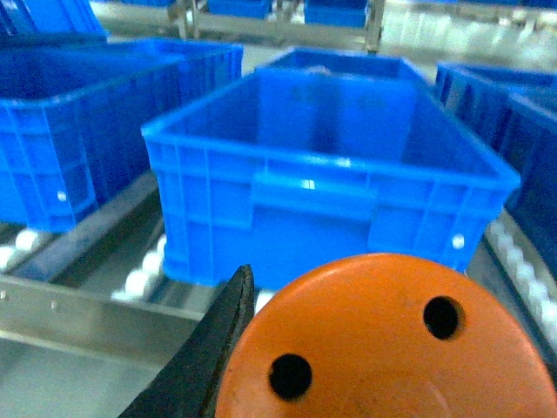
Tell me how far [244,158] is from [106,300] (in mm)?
188

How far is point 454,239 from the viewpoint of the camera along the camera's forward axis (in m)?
0.300

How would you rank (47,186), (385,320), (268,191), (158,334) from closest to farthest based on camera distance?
(385,320) → (268,191) → (158,334) → (47,186)

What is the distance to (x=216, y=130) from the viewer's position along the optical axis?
456 mm

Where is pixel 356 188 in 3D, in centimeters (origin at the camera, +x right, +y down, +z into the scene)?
(5.7, -2.3, 27.8)

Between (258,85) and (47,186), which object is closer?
(47,186)

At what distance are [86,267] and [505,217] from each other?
644mm

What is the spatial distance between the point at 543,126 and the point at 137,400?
62.0 cm

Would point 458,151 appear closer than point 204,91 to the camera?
Yes

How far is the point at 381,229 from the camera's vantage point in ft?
0.990

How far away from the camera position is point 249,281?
0.093m

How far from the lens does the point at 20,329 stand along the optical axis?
364 millimetres

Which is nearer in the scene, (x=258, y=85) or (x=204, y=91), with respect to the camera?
(x=258, y=85)

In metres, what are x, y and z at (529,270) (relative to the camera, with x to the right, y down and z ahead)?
(0.335, 0.073, 0.473)

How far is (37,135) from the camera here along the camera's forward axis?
36.4cm

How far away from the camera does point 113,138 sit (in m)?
0.473

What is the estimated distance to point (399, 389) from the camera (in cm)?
6.1

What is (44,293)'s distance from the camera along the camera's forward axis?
335 mm

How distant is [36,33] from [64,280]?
0.826 m

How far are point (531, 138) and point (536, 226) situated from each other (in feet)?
0.462

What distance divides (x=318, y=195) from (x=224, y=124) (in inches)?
10.39

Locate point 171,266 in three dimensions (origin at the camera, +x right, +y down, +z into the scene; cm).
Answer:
(-12.1, 5.2, 36.9)

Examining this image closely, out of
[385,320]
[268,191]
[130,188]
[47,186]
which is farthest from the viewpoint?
[130,188]
